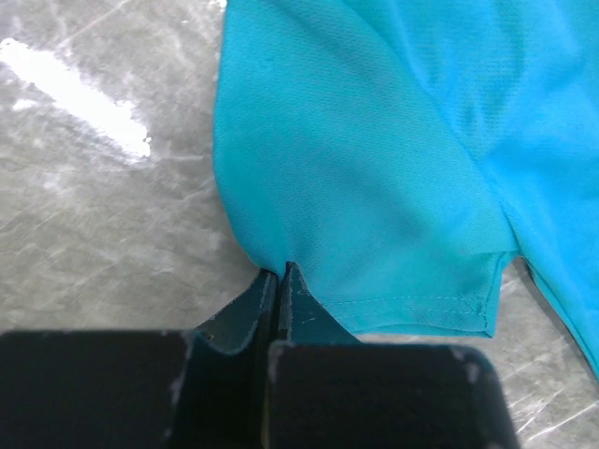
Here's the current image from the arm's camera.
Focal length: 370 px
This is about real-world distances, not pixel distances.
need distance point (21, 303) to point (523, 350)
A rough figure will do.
0.27 meters
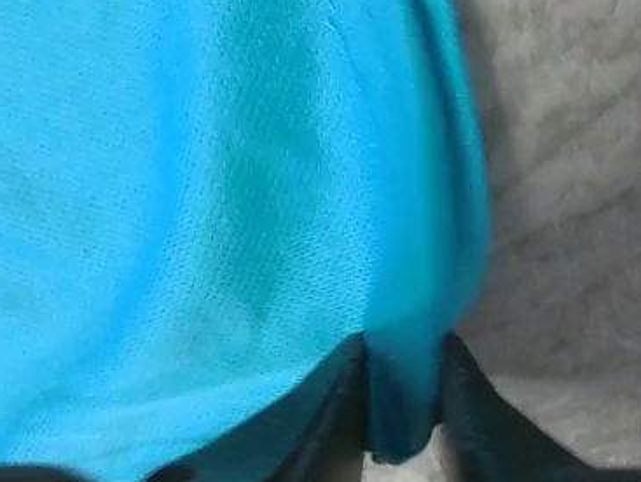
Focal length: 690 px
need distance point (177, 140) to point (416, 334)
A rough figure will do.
0.06 meters
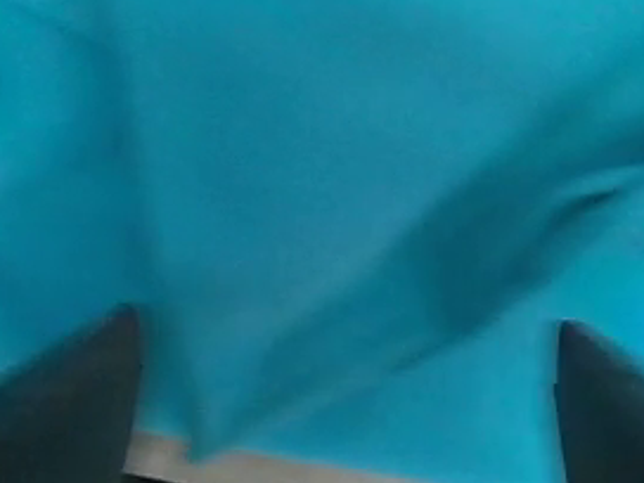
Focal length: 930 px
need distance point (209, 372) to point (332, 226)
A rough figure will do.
0.04 meters
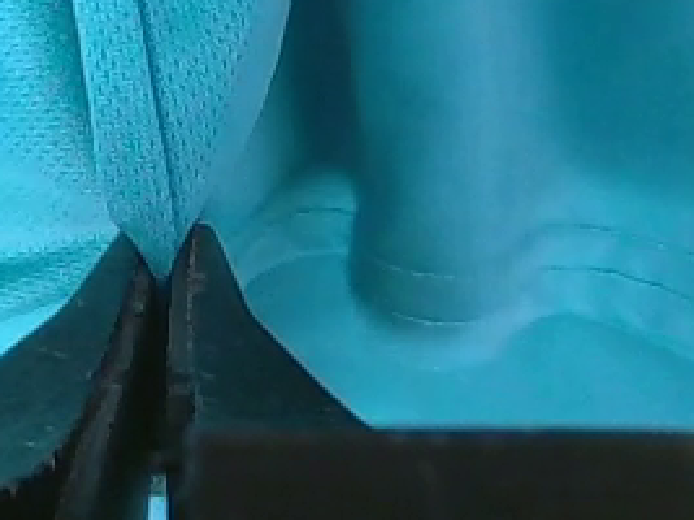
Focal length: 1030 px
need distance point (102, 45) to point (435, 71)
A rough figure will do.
0.06 meters
